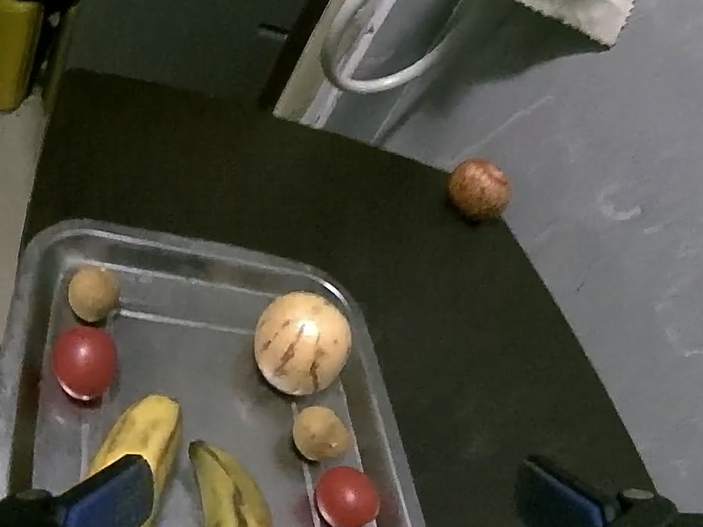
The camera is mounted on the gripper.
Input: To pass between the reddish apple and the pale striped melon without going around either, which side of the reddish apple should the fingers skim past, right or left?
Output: left
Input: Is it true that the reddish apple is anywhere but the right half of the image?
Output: no
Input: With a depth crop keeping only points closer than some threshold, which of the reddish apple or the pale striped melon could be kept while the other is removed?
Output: the pale striped melon
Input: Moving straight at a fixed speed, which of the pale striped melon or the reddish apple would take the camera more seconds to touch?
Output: the reddish apple
